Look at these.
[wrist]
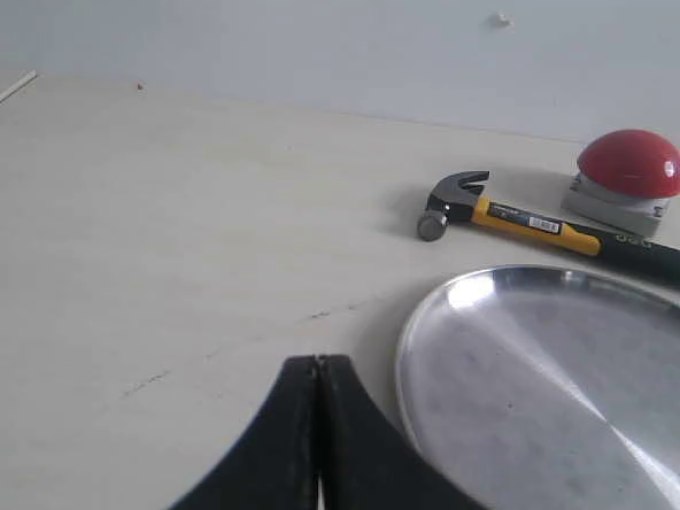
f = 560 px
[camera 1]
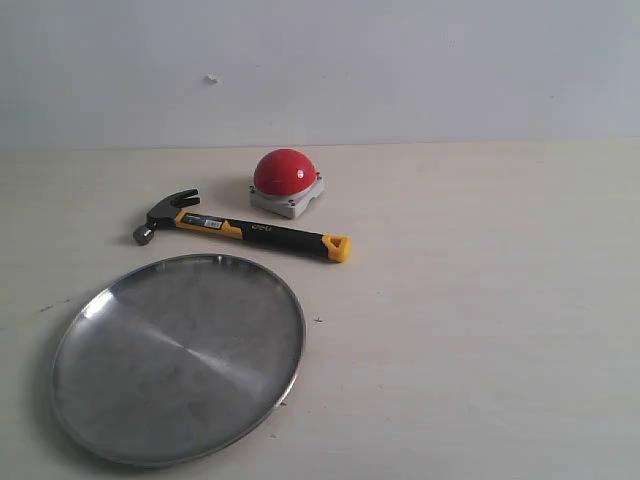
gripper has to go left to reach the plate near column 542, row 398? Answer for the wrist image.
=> no
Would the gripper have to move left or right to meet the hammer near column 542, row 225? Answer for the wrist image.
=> right
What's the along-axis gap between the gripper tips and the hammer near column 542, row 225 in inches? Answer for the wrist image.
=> 14.1 inches
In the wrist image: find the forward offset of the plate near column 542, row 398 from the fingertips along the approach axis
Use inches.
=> 7.5 inches
